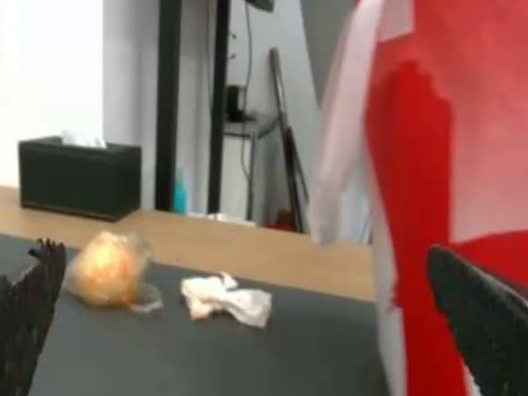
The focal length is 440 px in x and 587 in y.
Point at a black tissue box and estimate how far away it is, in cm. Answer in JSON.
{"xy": [66, 179], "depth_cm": 80.8}
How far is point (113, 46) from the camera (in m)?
0.922
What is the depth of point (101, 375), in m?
0.403
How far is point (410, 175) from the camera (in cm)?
23.5
